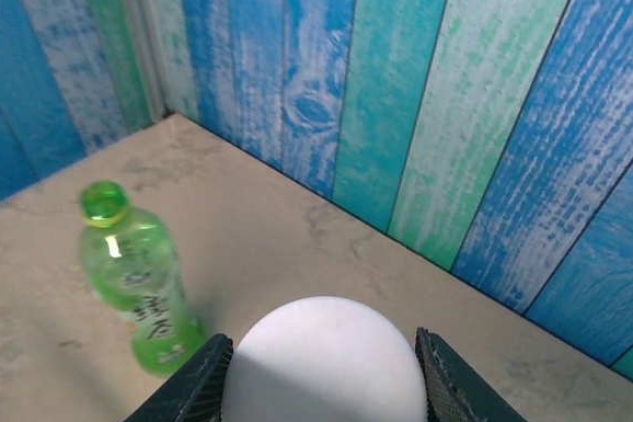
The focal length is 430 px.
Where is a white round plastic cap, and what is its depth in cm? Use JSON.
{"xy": [324, 390], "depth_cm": 7.9}
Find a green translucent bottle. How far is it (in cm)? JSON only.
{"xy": [127, 248], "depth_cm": 29.2}
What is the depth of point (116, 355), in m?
0.43
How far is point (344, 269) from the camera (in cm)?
51.1
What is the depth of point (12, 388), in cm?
39.9
